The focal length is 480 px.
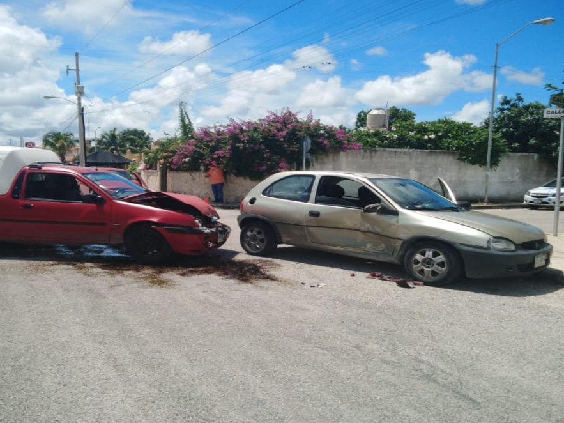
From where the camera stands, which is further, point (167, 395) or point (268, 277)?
point (268, 277)

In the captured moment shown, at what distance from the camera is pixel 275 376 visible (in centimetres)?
360

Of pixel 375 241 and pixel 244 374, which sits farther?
pixel 375 241

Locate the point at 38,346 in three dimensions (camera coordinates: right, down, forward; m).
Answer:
(-2.11, 1.16, 4.04)

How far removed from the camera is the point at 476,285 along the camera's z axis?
6573 millimetres

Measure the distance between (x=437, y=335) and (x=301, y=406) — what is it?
197cm

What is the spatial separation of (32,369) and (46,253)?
17.1 ft

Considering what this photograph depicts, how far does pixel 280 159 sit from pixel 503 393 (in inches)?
684

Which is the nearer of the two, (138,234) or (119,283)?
(119,283)

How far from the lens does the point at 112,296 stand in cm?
565

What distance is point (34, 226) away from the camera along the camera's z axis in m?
7.61

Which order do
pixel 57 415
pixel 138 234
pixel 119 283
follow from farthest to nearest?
pixel 138 234 → pixel 119 283 → pixel 57 415

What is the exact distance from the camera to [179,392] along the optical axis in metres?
3.30

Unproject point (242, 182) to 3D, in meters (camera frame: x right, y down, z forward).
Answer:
(-1.77, -1.29, 21.29)

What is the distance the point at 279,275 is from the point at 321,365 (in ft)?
10.7

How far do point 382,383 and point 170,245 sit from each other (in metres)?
4.59

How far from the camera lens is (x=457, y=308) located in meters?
5.53

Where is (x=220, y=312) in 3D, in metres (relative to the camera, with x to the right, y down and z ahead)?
(-0.67, 1.08, 5.12)

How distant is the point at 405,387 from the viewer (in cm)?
351

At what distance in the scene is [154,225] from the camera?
7333mm

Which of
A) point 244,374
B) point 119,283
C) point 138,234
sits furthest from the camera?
point 138,234

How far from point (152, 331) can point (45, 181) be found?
4567mm

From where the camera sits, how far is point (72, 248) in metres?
8.89
